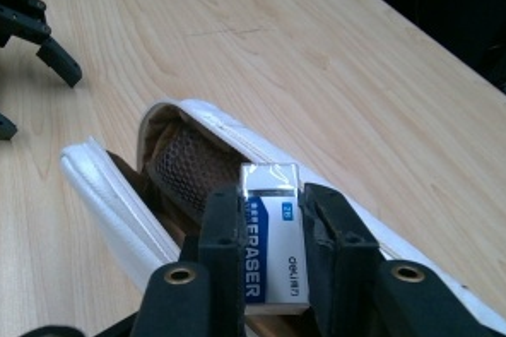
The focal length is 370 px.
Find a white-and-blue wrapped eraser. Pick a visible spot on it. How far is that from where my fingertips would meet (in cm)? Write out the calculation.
Where the fingertips would meet: pixel (271, 209), depth ≈ 11.2 cm
White-and-blue wrapped eraser: pixel (274, 238), depth ≈ 8.8 cm
Ahead = object depth − fingertip depth = 8.8 − 11.2 = -2.4 cm
Right of the fingertips ≈ -0.1 cm
Down from the fingertips ≈ 0.5 cm
Distance = √(ahead² + right² + down²) = √((-2.4)² + (-0.1)² + 0.5²) = 2.5 cm
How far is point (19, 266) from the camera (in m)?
0.230
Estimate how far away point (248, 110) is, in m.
0.350
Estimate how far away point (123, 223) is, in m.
0.143
